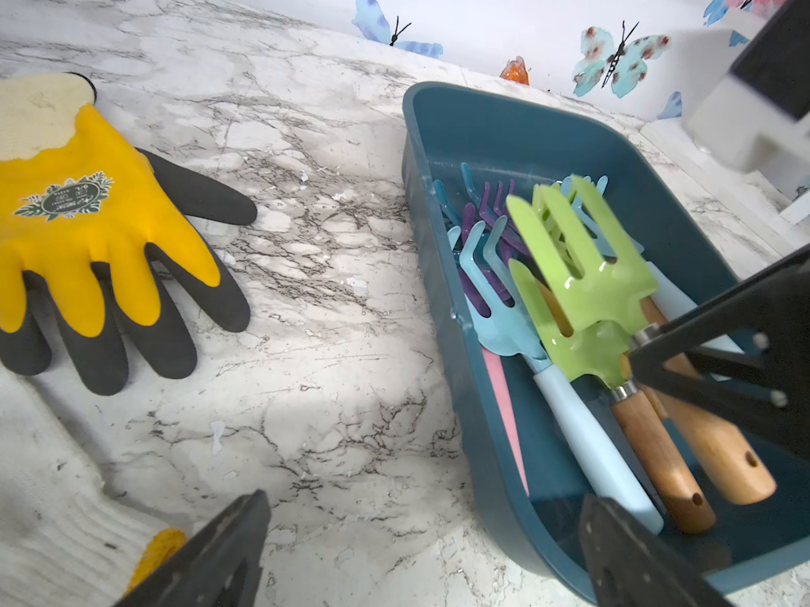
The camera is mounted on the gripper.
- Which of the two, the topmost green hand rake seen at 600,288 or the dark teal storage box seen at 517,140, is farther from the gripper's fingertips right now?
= dark teal storage box
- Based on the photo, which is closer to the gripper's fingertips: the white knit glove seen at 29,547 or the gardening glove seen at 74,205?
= white knit glove
